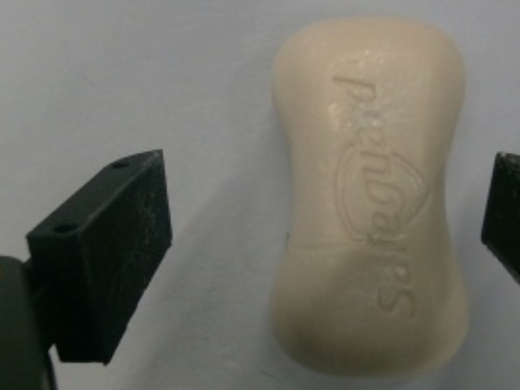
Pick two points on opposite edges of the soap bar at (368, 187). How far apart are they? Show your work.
Physical size ≈ 8.8 cm
Endpoints: (368, 18), (368, 375)
Size in pixels = 375 - 18 = 357 px
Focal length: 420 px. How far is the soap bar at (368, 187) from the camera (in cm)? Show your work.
Distance from the camera = focal length × physical size / size in pixels = 420 × 8.8 / 357 = 10.4 cm
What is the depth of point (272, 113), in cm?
13.3
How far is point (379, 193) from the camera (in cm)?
9.9
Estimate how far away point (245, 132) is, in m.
0.132
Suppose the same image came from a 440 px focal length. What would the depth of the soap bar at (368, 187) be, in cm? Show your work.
Distance from the camera = focal length × physical size / size in pixels = 440 × 8.8 / 357 = 10.8 cm
